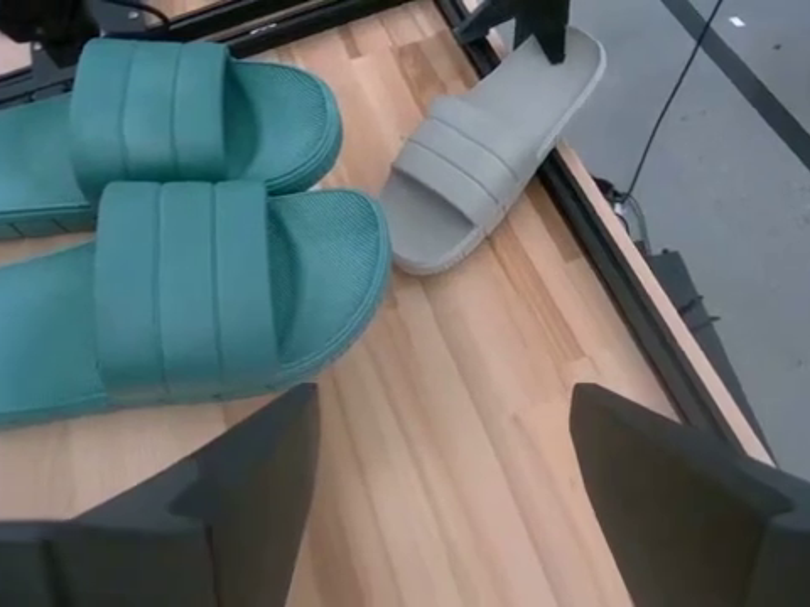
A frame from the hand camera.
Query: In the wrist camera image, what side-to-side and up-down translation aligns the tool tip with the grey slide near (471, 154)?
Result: Right 4.3 centimetres, up 1.8 centimetres
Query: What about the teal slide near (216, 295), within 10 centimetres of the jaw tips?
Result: Nope
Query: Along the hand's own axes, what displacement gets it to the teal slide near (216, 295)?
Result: Left 8.9 centimetres, down 2.2 centimetres, forward 12.5 centimetres
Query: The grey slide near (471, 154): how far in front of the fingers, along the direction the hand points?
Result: 33.9 centimetres
